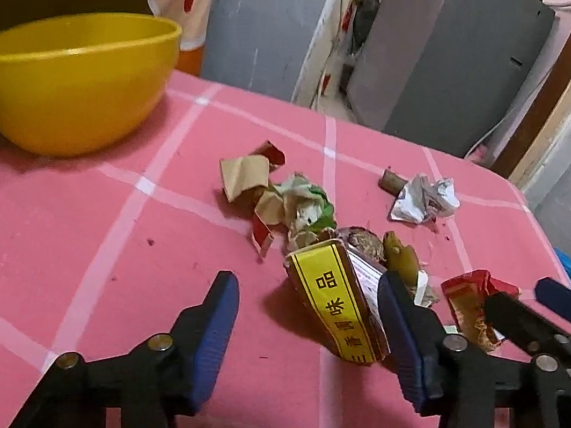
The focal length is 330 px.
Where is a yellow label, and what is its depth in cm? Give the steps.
Pixel: (319, 267)
Opposite edges: (317, 314), (354, 299)
Size in pixels = √((354 − 317)² + (314 − 299)²) = 40 px
Physical size ≈ 1.5 cm
Depth = focal length × physical size / size in pixels = 330 × 1.5 / 40 = 12.4 cm
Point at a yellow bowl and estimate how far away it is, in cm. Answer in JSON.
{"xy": [63, 86], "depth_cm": 10.9}
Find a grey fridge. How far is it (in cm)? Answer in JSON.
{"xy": [453, 44], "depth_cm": 91.8}
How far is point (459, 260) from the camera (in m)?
0.208
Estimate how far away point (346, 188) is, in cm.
22.9
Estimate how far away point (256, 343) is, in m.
0.123
